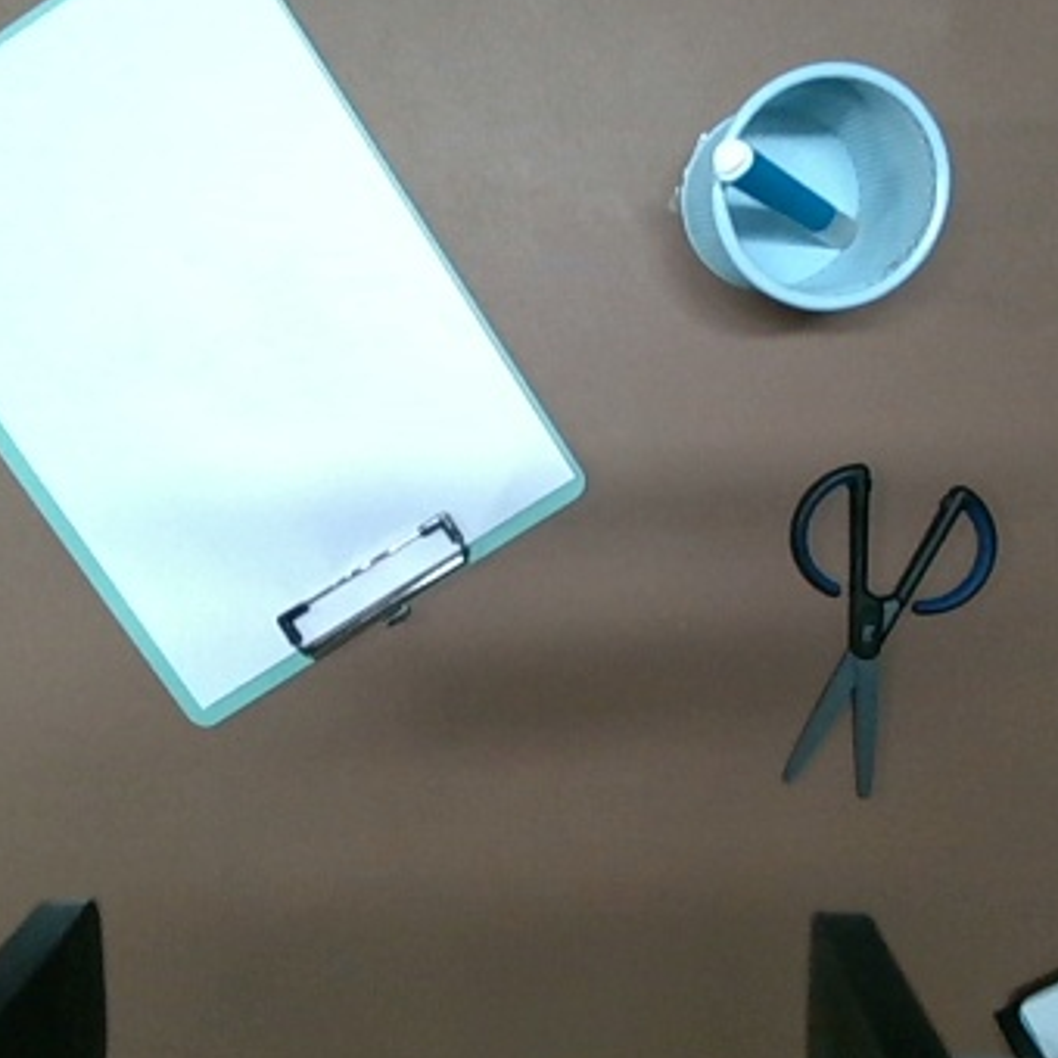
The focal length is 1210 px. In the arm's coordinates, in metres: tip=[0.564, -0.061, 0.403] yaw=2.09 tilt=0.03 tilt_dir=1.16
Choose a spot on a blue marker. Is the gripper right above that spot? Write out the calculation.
Blue marker: at (742, 169)
Spot straight below the gripper: (498, 511)
Gap right in the image ~ 0.091 m
Gap up in the image ~ 0.139 m
Image right, in the arm's axes = (cos(yaw), sin(yaw)) = (cos(2.09), sin(2.09)) = (-0.496, 0.868)
Image up, in the arm's axes = (-sin(yaw), cos(yaw)) = (-0.868, -0.496)
Move = gap right * image right + gap up * image up = 0.091 * (-0.496, 0.868) + 0.139 * (-0.868, -0.496) = (-0.166, 0.010) m
Goal = tip + move = (0.564, -0.061) + (-0.166, 0.010) = (0.398, -0.051) m
Distance to move = sqrt((-0.166)**2 + 0.010**2) = 0.166 m
Lined up (within 0.02 m)? 0.166 >= 0.02, so no
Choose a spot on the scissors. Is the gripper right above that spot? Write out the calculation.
Scissors: at (872, 608)
Spot straight below the gripper: (498, 511)
Gap right in the image ~ 0.176 m
Gap up in the image ~ -0.050 m
Image right, in the arm's axes = (cos(yaw), sin(yaw)) = (cos(2.09), sin(2.09)) = (-0.496, 0.868)
Image up, in the arm's axes = (-sin(yaw), cos(yaw)) = (-0.868, -0.496)
Move = gap right * image right + gap up * image up = 0.176 * (-0.496, 0.868) + (-0.050) * (-0.868, -0.496) = (-0.044, 0.178) m
Goal = tip + move = (0.564, -0.061) + (-0.044, 0.178) = (0.520, 0.117) m
Distance to move = sqrt((-0.044)**2 + 0.178**2) = 0.183 m
Lined up (within 0.02 m)? 0.183 >= 0.02, so no
